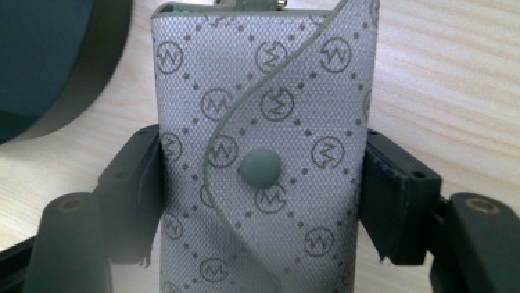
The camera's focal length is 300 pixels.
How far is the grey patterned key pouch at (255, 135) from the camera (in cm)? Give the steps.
True size: about 5.3 cm
Endpoints: (161, 135), (365, 135)
Size in the image = 365 - 161 = 204 px
Distance from the camera = focal length * true size / size in the image = 300 * 5.3 / 204 = 7.8 cm
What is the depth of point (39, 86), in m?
0.152
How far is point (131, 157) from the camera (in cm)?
7.7
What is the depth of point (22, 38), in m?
0.150
